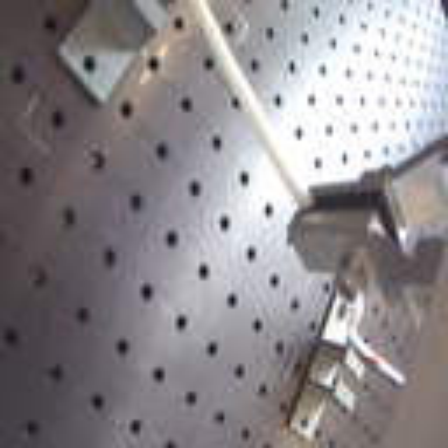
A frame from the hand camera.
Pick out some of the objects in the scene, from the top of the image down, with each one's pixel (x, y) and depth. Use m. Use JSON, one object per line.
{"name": "metal angle bracket", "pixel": [106, 36], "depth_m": 0.163}
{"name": "metal angle bracket", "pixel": [323, 383], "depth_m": 0.267}

